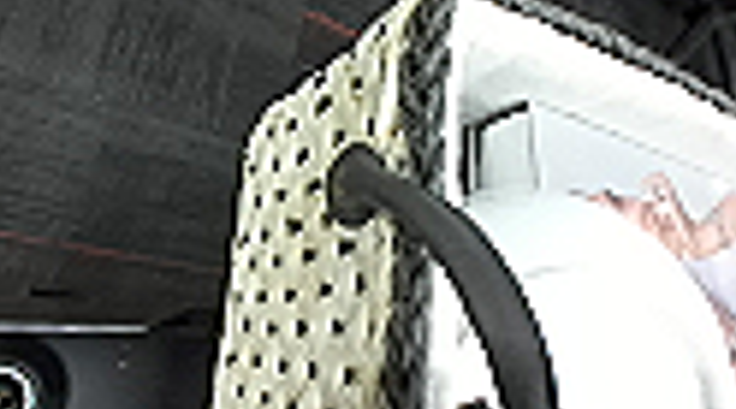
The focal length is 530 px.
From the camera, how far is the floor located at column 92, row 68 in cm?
71.9 cm
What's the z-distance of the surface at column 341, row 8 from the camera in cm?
92.3 cm
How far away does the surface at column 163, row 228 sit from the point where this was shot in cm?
74.0 cm
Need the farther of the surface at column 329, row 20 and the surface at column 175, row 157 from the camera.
the surface at column 329, row 20
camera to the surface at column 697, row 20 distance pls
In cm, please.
132.4 cm
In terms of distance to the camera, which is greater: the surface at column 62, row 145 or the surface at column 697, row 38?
the surface at column 697, row 38
